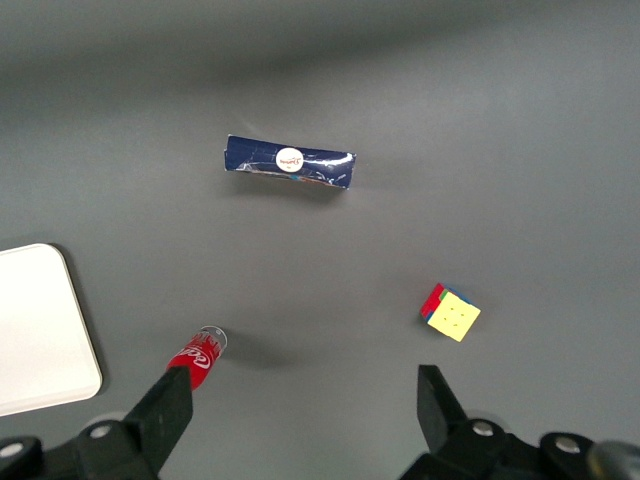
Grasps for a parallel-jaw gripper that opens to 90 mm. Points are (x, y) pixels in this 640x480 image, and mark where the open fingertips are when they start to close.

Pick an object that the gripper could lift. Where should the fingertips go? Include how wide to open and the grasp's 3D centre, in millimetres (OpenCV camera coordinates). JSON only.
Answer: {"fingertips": [[288, 186], [295, 139]], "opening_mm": 59, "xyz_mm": [-42, -97, 483]}

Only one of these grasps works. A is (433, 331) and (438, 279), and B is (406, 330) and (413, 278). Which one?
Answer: A

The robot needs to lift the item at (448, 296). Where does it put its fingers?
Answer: [[438, 336], [447, 279]]

